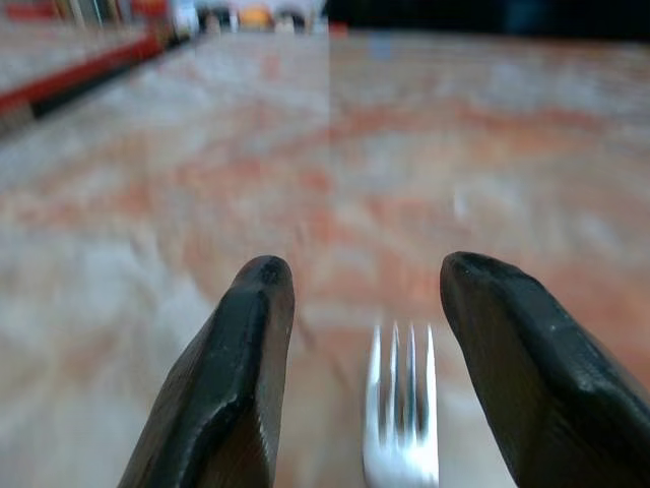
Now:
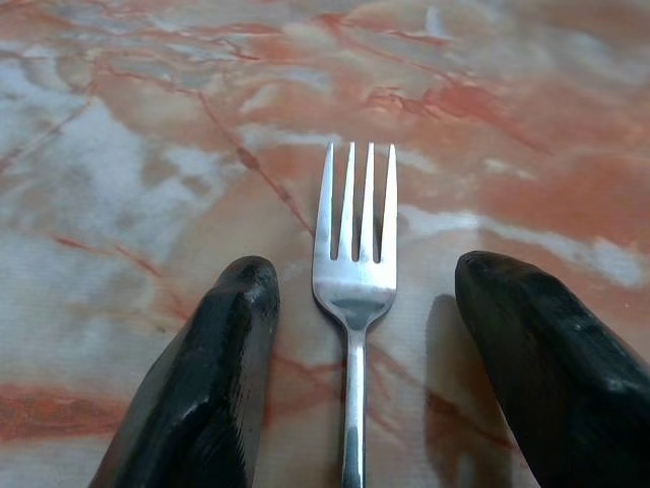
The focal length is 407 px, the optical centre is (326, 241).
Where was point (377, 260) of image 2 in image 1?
[420, 444]
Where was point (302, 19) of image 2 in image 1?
[349, 206]
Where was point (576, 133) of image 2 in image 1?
[593, 320]
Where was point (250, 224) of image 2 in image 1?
[309, 401]
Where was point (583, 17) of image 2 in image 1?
[588, 207]
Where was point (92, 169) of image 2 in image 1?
[179, 341]
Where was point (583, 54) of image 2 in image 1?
[592, 241]
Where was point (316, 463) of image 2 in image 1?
out of view
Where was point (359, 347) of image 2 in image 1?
out of view
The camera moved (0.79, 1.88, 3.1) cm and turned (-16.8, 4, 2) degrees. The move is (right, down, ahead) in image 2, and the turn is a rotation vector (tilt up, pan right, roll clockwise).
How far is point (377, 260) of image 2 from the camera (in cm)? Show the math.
Same point in image 1: (420, 444)
Lens distortion: small
Corrected for the turn = (420, 444) rotated by (16.8, -4, -2) degrees = (388, 307)
Parallax in y = 307 - 260 = 47 px
Pixels from centre = 307 - 241 = 66 px
Depth = (focal length · move down - pixels from centre · move ahead) / parallax = (407 · 1.88 - 66 · 3.1) / 47 = (765.16 - 204.6) / 47 = 560.56 / 47 = 11.9 cm
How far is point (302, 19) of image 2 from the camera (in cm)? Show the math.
Same point in image 1: (349, 206)
Lens distortion: small
Corrected for the turn = (349, 206) rotated by (16.8, -4, -2) degrees = (317, 79)
Parallax in y = 79 - 19 = 60 px
Pixels from centre = 79 - 241 = -162 px
Depth = (focal length · move down - pixels from centre · move ahead) / parallax = (407 · 1.88 - (-162) · 3.1) / 60 = (765.16 - (-502.2)) / 60 = 1267.36 / 60 = 21.1 cm
